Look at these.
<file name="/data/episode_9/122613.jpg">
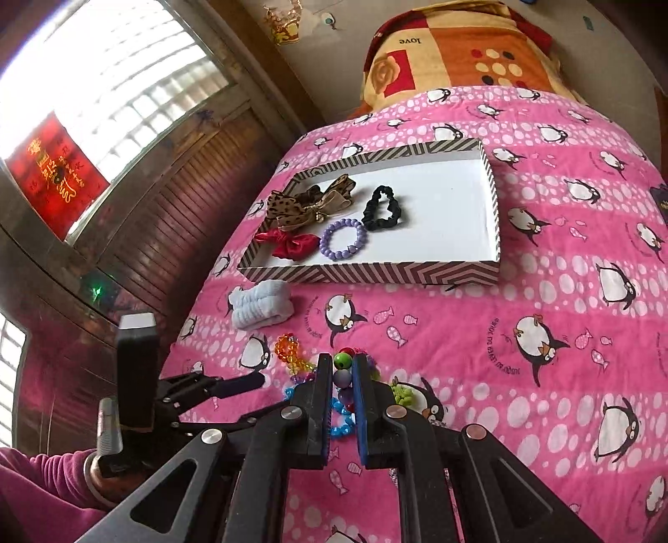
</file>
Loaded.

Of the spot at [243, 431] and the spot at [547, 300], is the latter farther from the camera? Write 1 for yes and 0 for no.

1

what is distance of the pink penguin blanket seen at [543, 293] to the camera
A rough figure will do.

18 cm

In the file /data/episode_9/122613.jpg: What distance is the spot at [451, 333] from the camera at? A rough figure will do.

20 cm

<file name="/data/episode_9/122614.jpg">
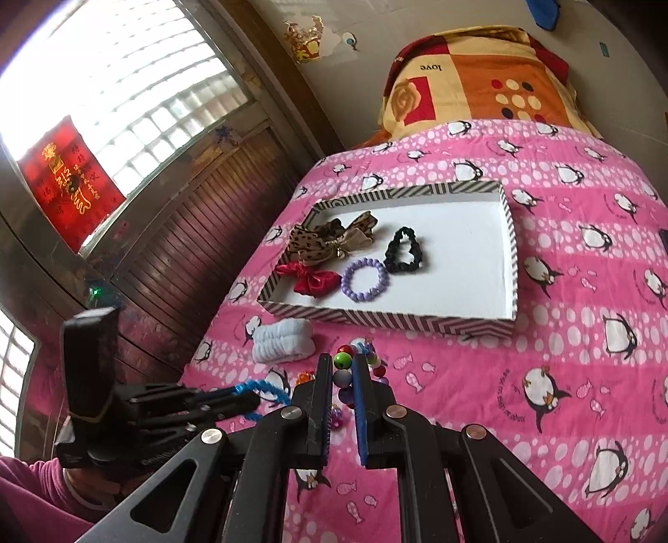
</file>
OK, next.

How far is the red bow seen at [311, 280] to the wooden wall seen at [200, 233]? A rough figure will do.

36 cm

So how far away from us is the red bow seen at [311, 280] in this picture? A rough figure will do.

36 cm

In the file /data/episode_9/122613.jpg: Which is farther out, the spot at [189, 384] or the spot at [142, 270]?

the spot at [142, 270]

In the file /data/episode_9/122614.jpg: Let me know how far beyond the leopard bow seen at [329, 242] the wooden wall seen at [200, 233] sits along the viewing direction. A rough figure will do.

16 cm

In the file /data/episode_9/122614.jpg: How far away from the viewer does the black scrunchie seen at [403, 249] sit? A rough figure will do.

34 cm

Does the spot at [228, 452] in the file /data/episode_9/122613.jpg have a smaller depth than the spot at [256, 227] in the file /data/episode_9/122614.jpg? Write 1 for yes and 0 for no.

1

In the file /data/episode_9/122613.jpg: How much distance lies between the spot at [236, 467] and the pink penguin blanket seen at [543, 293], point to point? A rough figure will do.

25 cm

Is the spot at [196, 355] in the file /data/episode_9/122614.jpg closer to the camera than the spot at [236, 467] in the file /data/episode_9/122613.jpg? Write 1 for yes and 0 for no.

0

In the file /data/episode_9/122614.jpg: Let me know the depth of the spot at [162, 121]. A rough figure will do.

40 cm

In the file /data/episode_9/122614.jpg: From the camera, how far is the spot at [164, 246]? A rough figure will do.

47 cm

